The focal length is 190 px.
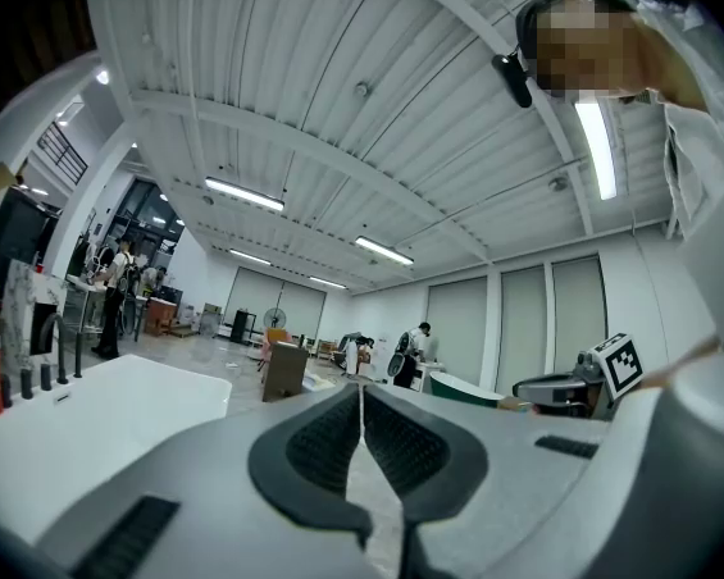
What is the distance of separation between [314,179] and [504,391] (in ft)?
14.290

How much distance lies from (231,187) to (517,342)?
16.094ft

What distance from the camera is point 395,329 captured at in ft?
16.887

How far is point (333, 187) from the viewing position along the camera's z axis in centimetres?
248.3

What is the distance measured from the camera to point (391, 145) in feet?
5.660

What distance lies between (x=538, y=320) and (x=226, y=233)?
22.436 feet

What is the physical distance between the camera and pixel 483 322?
329.7cm

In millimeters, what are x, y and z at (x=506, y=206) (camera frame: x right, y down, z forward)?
(1918, -1102, 2112)

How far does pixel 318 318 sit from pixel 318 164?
15.206 ft

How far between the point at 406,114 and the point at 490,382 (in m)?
3.848

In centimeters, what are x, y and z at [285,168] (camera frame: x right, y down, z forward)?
(-100.7, -159.9, 221.3)

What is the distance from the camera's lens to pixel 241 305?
512.9 cm

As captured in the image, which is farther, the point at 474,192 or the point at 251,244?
the point at 251,244

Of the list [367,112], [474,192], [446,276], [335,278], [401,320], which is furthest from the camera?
[335,278]

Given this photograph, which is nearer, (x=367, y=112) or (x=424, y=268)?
(x=367, y=112)

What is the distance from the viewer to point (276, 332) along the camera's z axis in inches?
158.44

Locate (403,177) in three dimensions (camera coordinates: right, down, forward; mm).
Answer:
(493, -1352, 2121)

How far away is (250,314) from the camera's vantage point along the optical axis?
517.4 centimetres

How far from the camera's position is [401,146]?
1.715 m

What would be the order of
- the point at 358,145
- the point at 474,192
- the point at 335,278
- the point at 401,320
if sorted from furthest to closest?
the point at 335,278
the point at 401,320
the point at 474,192
the point at 358,145

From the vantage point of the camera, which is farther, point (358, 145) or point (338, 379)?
point (338, 379)

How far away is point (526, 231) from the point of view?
7.938 ft

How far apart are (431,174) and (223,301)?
19.701 ft
